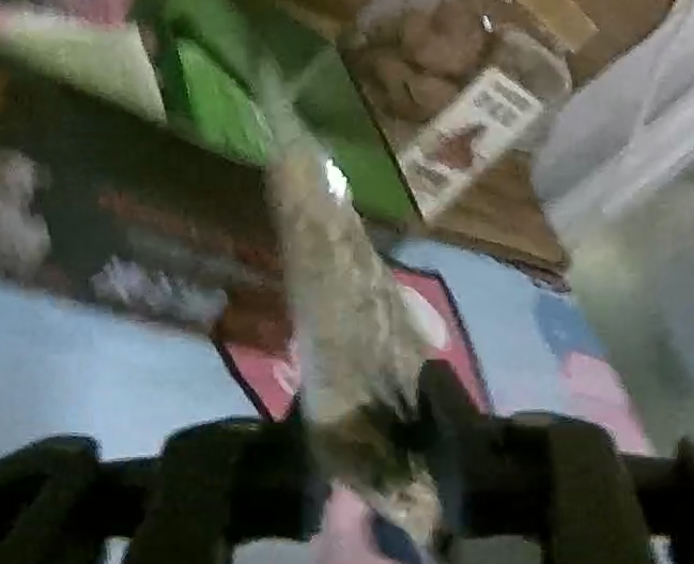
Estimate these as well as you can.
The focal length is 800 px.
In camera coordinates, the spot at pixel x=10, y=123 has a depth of 19.7 cm.
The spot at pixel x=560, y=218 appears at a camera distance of 72.4 cm.
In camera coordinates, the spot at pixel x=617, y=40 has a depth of 64.2 cm.
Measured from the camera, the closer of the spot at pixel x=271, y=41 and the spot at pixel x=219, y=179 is the spot at pixel x=219, y=179.
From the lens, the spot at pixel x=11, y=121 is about 19.6 cm away.
